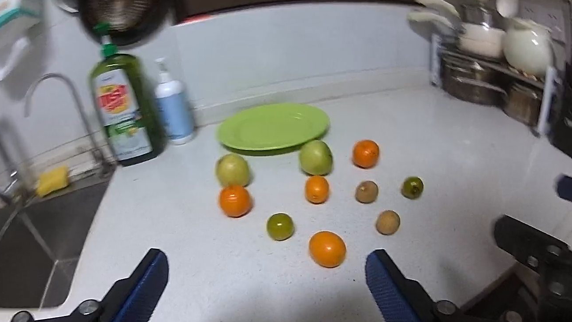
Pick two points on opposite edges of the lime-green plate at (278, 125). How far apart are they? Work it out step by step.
Real size ≈ 21.8 cm
Edge pixels: (217, 132), (328, 121)
Apparent size = √((328 - 217)² + (132 - 121)²) = 112 px
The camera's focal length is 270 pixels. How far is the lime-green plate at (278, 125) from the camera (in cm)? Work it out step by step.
Depth = focal length · real size / apparent size = 270 · 21.8 / 112 = 52.6 cm
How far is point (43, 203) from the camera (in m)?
0.491
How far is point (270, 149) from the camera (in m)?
0.474
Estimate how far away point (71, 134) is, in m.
0.551
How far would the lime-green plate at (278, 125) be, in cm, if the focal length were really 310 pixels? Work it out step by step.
Depth = focal length · real size / apparent size = 310 · 21.8 / 112 = 60.3 cm
